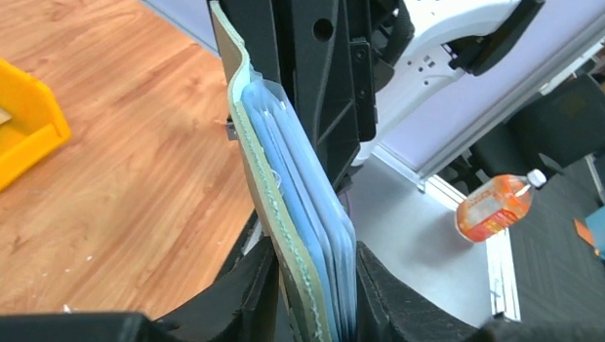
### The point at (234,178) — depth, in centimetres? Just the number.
67

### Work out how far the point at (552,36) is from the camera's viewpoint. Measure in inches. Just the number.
28

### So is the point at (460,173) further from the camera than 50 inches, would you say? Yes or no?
Yes

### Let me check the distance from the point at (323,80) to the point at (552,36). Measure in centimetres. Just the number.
73

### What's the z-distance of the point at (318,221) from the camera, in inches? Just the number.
4

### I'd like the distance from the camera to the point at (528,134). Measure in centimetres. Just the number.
250

